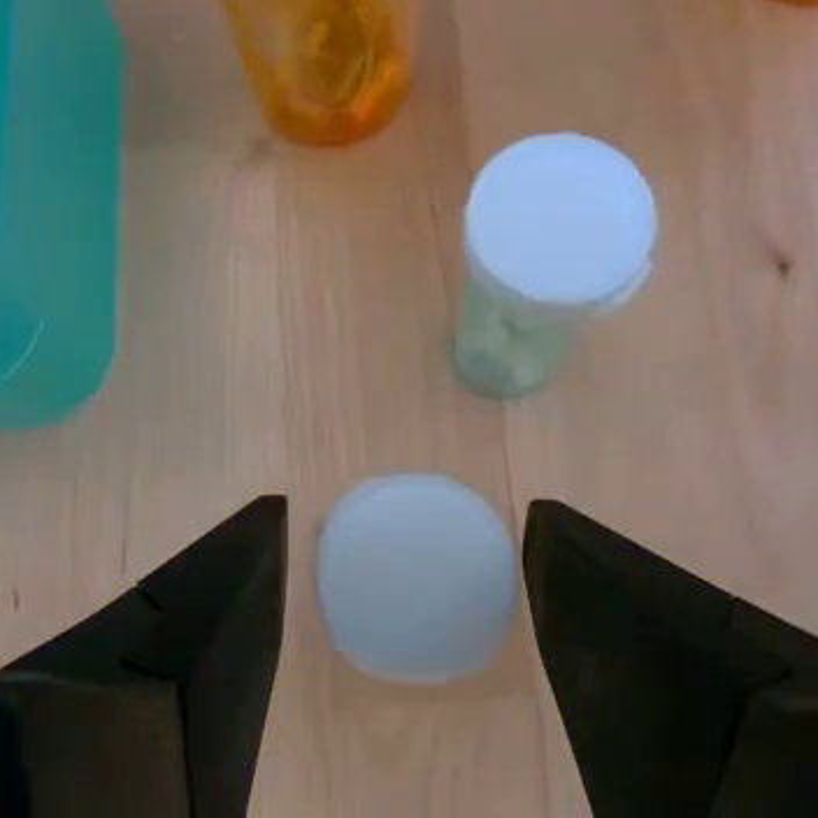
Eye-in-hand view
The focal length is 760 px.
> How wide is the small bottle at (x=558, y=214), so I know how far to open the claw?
About 25 millimeters across.
